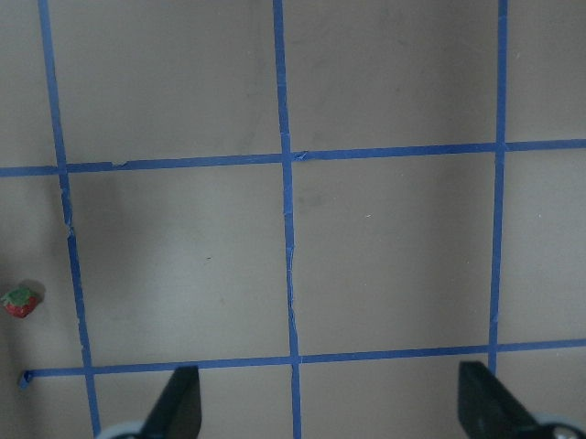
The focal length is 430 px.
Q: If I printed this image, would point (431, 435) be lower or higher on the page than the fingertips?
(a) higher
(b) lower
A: (b) lower
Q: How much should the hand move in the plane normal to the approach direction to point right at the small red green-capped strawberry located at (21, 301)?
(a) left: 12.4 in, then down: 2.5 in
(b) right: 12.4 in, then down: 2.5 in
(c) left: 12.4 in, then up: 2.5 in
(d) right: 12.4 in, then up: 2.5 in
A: (a) left: 12.4 in, then down: 2.5 in
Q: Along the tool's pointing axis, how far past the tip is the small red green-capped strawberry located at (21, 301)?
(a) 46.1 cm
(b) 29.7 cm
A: (b) 29.7 cm
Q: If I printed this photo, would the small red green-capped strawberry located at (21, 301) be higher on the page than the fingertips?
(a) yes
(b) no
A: (a) yes
